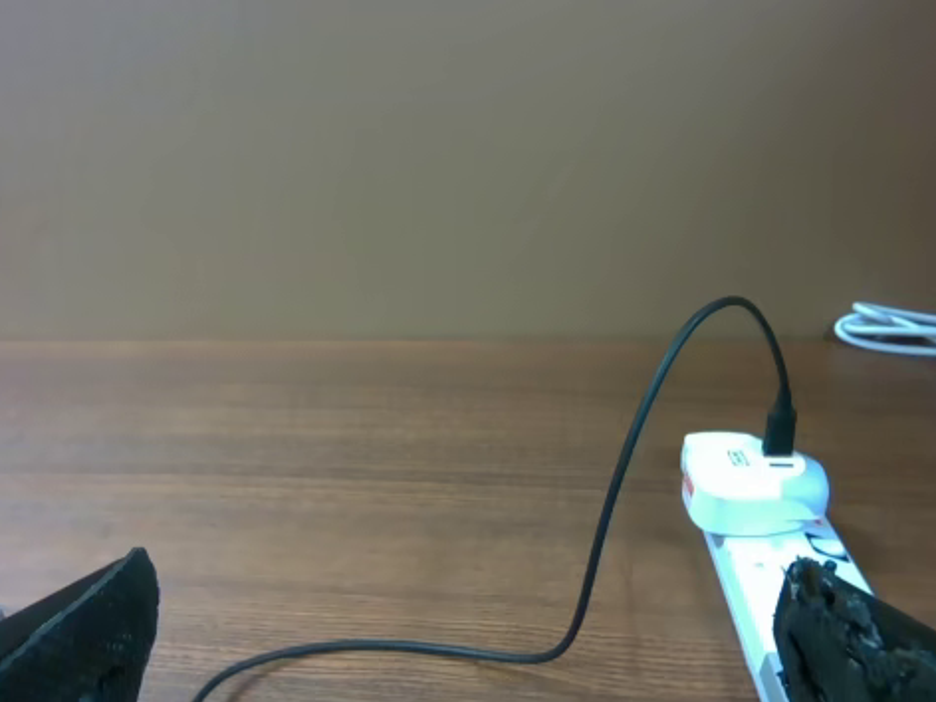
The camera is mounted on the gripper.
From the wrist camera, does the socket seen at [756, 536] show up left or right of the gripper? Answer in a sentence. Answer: Pretty sure it's right.
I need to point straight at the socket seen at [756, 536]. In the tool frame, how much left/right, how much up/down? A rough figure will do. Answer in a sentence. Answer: Go 15 cm right and 15 cm down.
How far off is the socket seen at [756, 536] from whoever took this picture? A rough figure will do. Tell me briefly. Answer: Looks like 33 cm.
